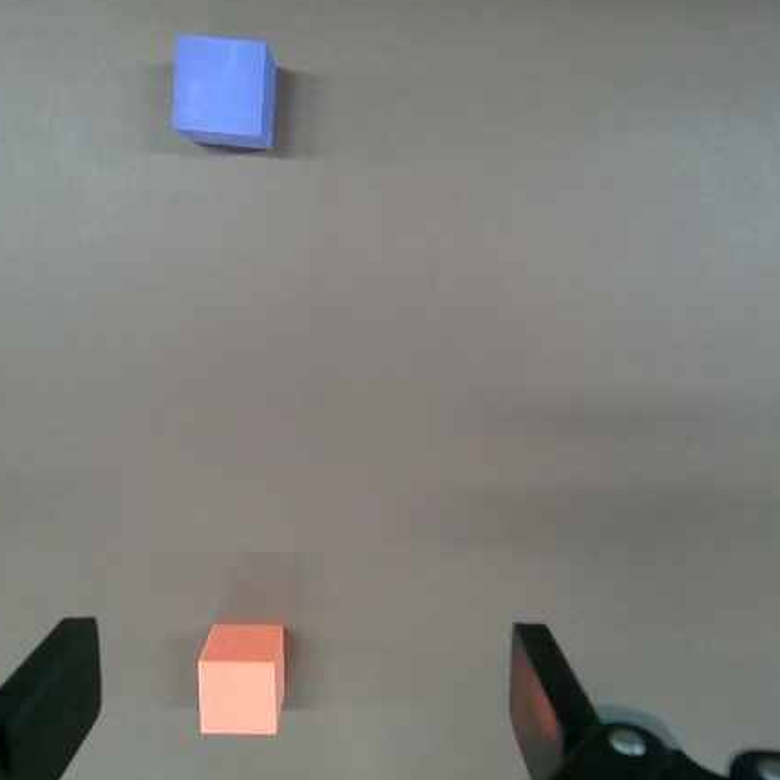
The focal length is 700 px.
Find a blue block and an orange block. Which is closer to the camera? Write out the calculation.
Blue block: pixel (227, 78), depth: about 46.9 cm
Orange block: pixel (241, 659), depth: about 54.8 cm
Comparison: 46.9 < 54.8
Closer to the camera: blue block
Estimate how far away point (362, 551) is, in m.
0.589
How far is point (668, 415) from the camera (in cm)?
56.9
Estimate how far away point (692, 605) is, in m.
0.597
